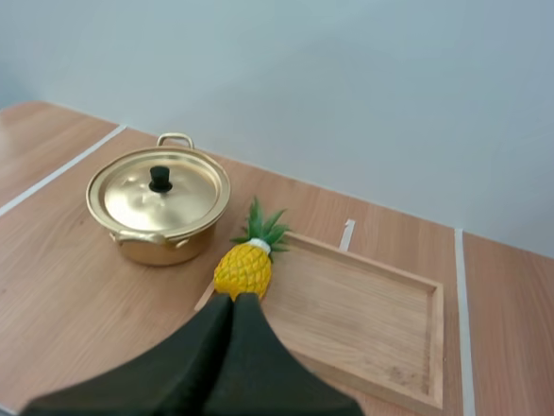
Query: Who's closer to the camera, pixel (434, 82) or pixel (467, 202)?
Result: pixel (434, 82)
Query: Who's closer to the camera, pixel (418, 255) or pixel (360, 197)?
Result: pixel (418, 255)
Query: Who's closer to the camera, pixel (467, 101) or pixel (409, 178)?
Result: pixel (467, 101)
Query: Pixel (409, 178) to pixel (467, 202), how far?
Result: 94 millimetres
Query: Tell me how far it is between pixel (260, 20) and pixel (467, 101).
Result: 289 millimetres
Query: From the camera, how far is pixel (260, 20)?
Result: 486 millimetres
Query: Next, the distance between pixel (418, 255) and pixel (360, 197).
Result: 135 millimetres
